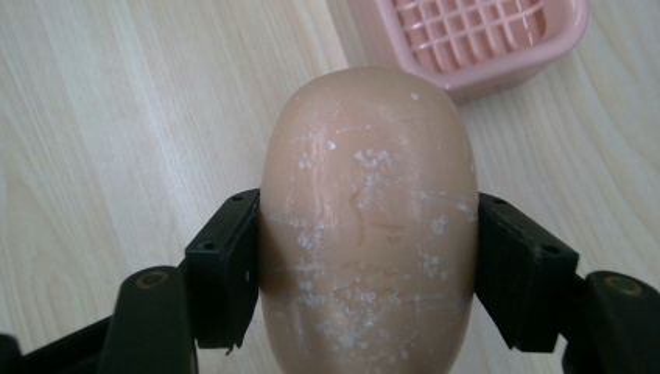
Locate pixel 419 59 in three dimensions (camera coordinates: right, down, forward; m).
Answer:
(0.036, -0.051, 0.133)

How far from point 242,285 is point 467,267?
0.172 feet

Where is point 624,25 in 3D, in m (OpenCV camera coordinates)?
(0.149, -0.082, 0.169)

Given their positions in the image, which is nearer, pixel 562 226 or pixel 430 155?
pixel 430 155

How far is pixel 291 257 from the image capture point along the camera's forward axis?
0.246 ft

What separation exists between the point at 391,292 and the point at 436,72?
0.094 metres

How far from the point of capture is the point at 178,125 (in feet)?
0.535

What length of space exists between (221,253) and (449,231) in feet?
0.159

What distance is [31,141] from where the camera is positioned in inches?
6.34

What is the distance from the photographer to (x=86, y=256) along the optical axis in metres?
0.160

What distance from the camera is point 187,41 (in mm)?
164

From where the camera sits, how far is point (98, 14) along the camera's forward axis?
0.537ft

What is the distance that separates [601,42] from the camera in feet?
0.553

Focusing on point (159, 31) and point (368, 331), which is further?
point (159, 31)

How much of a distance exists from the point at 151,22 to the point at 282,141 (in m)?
0.135

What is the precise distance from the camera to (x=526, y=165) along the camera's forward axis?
16.6cm

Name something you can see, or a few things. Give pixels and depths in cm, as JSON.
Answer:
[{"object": "dish", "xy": [475, 42], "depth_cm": 12.9}, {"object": "peach-coloured soap bar", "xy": [368, 226], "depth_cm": 7.1}]

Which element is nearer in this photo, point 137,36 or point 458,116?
point 458,116
